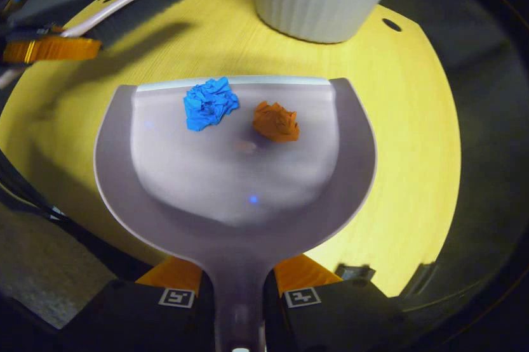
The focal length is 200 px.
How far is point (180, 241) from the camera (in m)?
0.120
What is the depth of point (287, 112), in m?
0.170
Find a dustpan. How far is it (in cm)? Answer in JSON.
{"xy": [234, 199], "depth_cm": 16.0}
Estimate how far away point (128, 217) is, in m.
0.115
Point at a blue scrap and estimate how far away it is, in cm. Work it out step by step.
Location: (211, 101)
Opposite edges: (186, 113), (233, 93)
Size in the image = sqrt((233 - 186)^2 + (113 - 93)^2) = 51 px
True size: about 4.6 cm
Depth = focal length * true size / size in the image = 200 * 4.6 / 51 = 18.0 cm
